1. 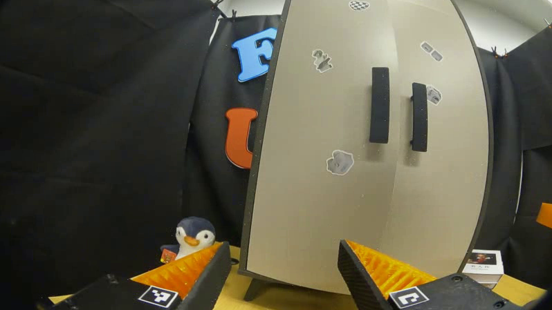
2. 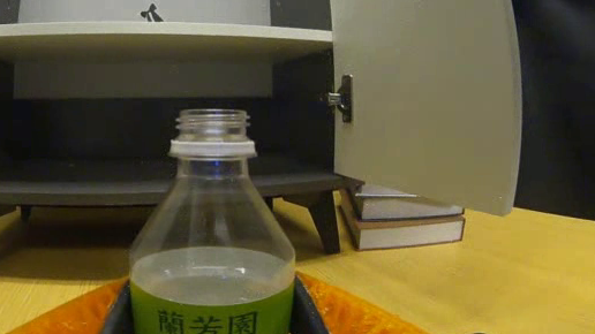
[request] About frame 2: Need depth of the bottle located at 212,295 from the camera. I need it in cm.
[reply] 11.1 cm
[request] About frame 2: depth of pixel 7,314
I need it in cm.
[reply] 25.6 cm
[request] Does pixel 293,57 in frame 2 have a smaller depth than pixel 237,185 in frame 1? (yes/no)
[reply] yes
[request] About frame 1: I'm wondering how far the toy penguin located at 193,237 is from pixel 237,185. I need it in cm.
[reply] 48.3 cm
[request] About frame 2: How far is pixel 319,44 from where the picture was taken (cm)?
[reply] 47.0 cm
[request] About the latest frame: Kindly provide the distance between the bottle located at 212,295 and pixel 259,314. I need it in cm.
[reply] 1.9 cm
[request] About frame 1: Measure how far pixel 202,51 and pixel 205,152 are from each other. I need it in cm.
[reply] 64.5 cm
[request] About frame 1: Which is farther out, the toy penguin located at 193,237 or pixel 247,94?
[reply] pixel 247,94
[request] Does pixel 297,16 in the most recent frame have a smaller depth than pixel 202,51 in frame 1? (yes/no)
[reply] yes
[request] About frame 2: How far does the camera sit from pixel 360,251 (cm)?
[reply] 52.7 cm
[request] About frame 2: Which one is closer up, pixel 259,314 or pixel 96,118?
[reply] pixel 259,314
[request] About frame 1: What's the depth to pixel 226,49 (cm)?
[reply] 106.1 cm
